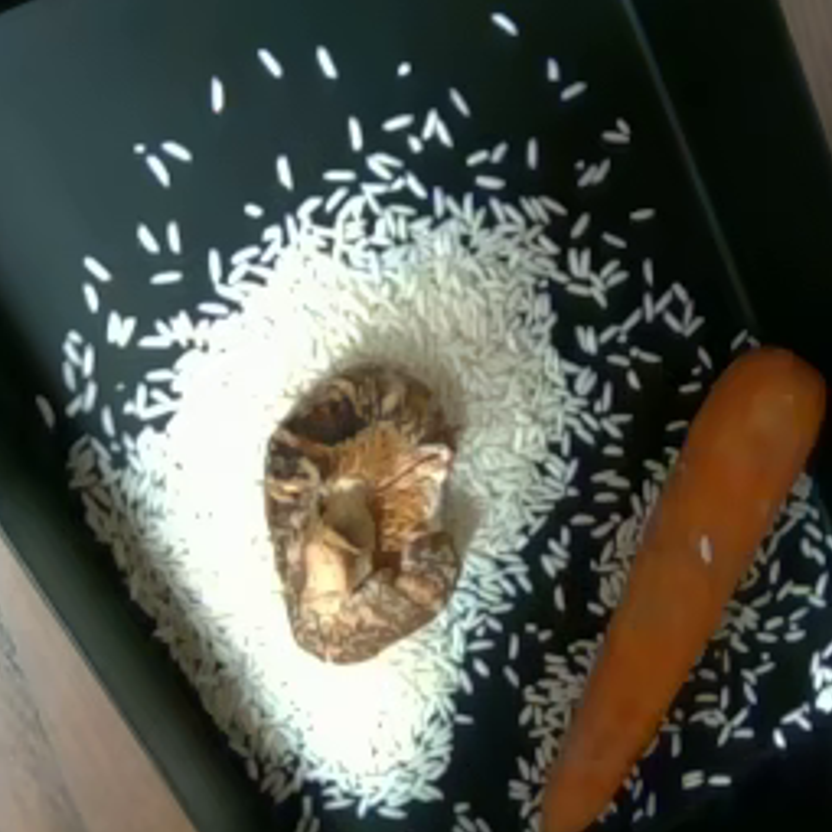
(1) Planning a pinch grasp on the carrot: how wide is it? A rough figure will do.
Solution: The width of the carrot is 1 in.
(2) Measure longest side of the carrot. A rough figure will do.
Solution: The longest side of the carrot is approximately 5 in.
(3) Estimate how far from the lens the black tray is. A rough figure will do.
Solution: The camera sees the black tray at a depth of 10 in.
